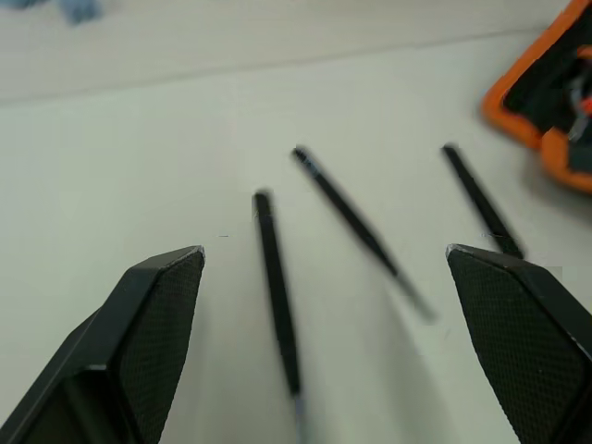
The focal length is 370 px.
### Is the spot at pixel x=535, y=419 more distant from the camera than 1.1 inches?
Yes

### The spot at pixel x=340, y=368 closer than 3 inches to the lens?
No

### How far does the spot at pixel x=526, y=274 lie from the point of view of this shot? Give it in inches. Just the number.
2.8

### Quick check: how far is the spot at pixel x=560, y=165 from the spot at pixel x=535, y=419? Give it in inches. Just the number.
6.2

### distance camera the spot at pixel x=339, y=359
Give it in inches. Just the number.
5.2

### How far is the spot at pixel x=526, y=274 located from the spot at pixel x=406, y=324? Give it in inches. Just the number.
3.0

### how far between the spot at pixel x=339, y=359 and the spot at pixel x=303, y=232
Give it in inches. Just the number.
2.3

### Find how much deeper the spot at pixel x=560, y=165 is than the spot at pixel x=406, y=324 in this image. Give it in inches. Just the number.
1.5

